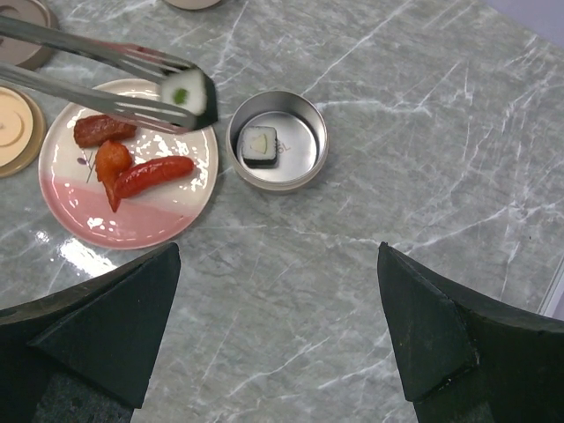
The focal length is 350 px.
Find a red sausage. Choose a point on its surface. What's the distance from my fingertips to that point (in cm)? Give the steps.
Where the fingertips would meet: pixel (275, 252), depth ~ 14.9 cm
Red sausage: pixel (145, 175), depth ~ 39.0 cm
Forward = object depth - fingertip depth = 39.0 - 14.9 = 24.1 cm
Right of the fingertips ~ -15.6 cm
Down from the fingertips ~ -5.7 cm
Straight-line distance = sqrt(forward**2 + right**2 + down**2) = sqrt(24.1**2 + (-15.6)**2 + (-5.7)**2) = 29.3 cm
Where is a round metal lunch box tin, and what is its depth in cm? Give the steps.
Location: (285, 110)
Edge pixels: (241, 105), (313, 177)
Apparent span = sqrt((313 - 241)**2 + (177 - 105)**2) = 102 px
True span ~ 11.6 cm
Distance from the camera = focal length * true span / apparent span = 350 * 11.6 / 102 = 39.8 cm
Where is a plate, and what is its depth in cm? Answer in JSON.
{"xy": [147, 219], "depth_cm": 40.5}
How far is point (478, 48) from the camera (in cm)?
48.0
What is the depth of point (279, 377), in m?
0.395
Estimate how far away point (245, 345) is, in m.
0.398
